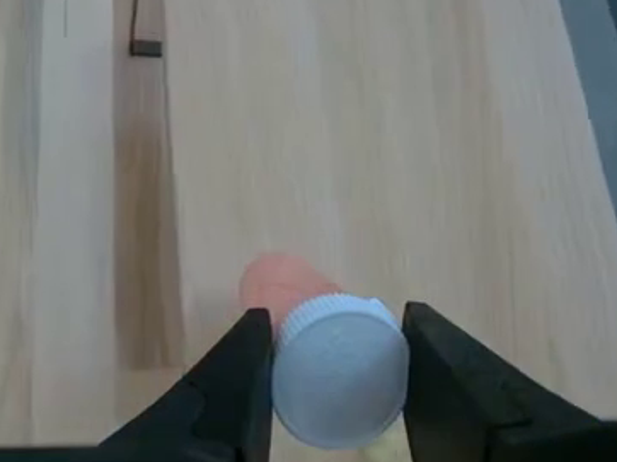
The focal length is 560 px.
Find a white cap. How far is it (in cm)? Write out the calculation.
Position in the image: (341, 348)
Edges: (340, 295), (340, 447)
Span in pixels = 447 - 295 = 152 px
Physical span: about 2.6 cm
Depth = focal length * physical span / span in pixels = 560 * 2.6 / 152 = 9.6 cm
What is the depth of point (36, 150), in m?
0.33
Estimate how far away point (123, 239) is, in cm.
33.4
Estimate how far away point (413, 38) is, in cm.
24.5
